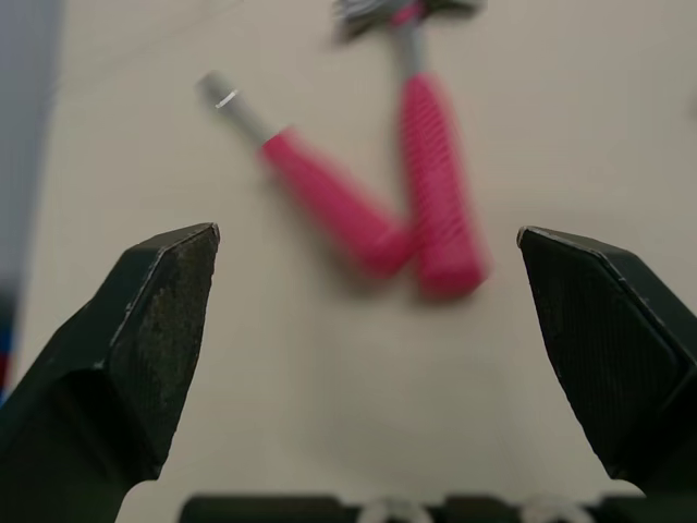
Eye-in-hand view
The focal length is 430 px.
Q: Depth reading at the hammer at x=430, y=175? Answer in a sentence.
A: The hammer at x=430, y=175 is at a depth of 18 cm.
Q: Depth reading at the spot at pixel x=627, y=294? Answer in a sentence.
A: The spot at pixel x=627, y=294 is at a depth of 6 cm.
Q: Depth reading at the spot at pixel x=329, y=214? Answer in a sentence.
A: The spot at pixel x=329, y=214 is at a depth of 17 cm.
Q: Depth reading at the spot at pixel x=436, y=284? Answer in a sentence.
A: The spot at pixel x=436, y=284 is at a depth of 15 cm.
Q: Depth reading at the spot at pixel x=655, y=313? Answer in a sentence.
A: The spot at pixel x=655, y=313 is at a depth of 6 cm.
Q: Depth reading at the spot at pixel x=174, y=308? Answer in a sentence.
A: The spot at pixel x=174, y=308 is at a depth of 7 cm.
